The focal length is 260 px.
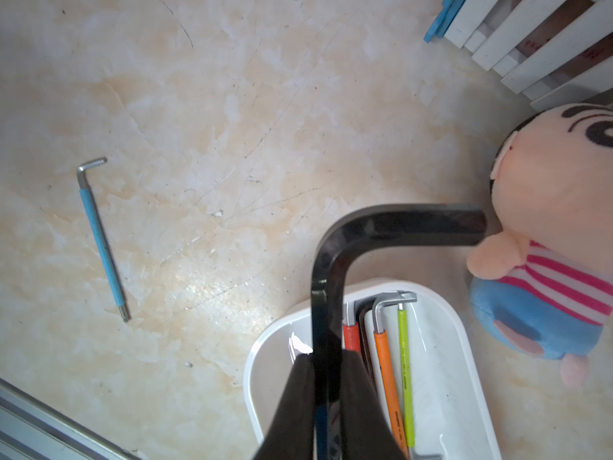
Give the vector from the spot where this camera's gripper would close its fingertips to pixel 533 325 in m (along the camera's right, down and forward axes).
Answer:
(0.147, 0.010, 0.070)

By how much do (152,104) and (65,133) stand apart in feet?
0.30

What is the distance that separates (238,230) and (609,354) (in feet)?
1.21

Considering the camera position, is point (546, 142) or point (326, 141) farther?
point (326, 141)

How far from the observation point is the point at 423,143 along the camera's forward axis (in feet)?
0.78

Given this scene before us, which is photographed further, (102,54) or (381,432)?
(102,54)

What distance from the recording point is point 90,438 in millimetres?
279

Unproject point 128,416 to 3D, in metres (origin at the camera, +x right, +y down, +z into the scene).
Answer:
(-0.180, 0.176, 0.275)

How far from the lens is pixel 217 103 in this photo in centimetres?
25.4

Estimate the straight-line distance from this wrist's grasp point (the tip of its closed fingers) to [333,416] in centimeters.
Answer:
1.3

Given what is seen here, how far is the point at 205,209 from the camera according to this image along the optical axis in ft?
0.85

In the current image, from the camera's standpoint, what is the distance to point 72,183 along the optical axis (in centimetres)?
27.0

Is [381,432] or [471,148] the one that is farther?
[471,148]

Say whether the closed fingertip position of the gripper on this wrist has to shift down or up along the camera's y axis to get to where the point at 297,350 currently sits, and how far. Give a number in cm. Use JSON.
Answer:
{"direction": "down", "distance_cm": 5.9}

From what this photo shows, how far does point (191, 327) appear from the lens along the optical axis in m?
0.26

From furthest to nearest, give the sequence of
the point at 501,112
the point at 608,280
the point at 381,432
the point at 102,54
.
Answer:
the point at 102,54 > the point at 501,112 > the point at 608,280 > the point at 381,432

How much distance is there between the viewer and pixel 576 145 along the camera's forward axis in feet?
0.48

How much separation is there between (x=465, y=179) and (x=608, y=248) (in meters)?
0.11

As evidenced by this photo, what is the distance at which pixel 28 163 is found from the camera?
10.77 inches

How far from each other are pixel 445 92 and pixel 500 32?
0.06 m

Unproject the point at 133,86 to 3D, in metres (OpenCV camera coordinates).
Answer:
(-0.167, -0.131, 0.261)

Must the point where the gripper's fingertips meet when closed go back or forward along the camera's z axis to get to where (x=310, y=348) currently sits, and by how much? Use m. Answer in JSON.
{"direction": "forward", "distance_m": 0.155}

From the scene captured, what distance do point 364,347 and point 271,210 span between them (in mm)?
149

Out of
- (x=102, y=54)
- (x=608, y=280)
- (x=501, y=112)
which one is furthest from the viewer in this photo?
(x=102, y=54)

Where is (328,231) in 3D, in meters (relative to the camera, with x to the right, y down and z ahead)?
(0.007, 0.000, 0.079)

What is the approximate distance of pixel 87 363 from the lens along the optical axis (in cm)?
27.7

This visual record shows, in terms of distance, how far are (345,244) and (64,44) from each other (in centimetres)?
35.8
